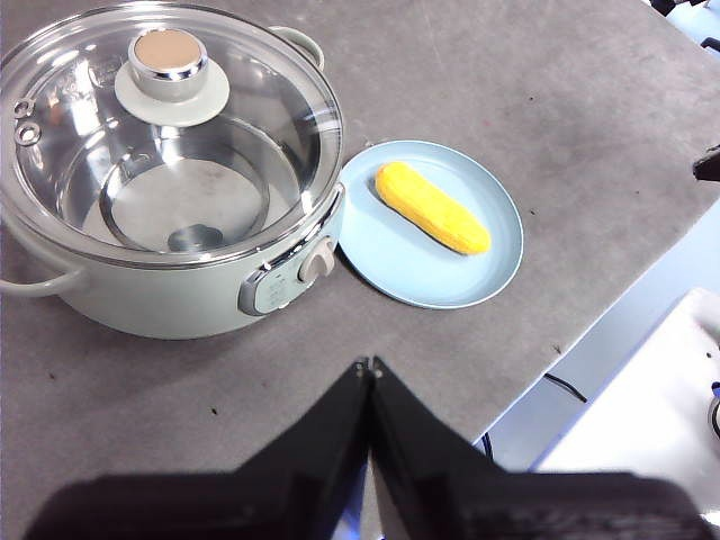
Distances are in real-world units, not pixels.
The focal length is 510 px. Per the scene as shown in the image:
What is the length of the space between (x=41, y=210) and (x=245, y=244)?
0.410ft

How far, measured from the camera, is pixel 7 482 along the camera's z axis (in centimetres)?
35.7

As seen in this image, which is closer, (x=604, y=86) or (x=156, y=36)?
(x=156, y=36)

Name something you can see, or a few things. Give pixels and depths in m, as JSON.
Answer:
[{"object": "steamer", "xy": [147, 293], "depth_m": 0.331}]

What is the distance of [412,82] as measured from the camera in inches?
24.88

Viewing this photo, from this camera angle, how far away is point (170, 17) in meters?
0.41

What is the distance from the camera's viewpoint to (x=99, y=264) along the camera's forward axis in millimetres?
307

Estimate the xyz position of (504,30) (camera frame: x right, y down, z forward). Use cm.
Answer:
(19.1, -33.6, 71.9)

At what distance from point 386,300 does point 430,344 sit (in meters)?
0.06

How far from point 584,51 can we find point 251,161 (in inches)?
21.17

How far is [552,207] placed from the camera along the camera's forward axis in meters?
0.58

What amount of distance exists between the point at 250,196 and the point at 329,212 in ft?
0.42

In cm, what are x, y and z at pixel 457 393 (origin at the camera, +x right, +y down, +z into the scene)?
(7.9, 10.9, 45.3)

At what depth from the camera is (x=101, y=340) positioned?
41.6 centimetres

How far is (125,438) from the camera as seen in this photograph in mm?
386

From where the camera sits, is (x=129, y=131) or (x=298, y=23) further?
(x=298, y=23)

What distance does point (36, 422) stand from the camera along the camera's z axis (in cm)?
37.9

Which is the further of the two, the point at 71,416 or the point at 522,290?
the point at 522,290
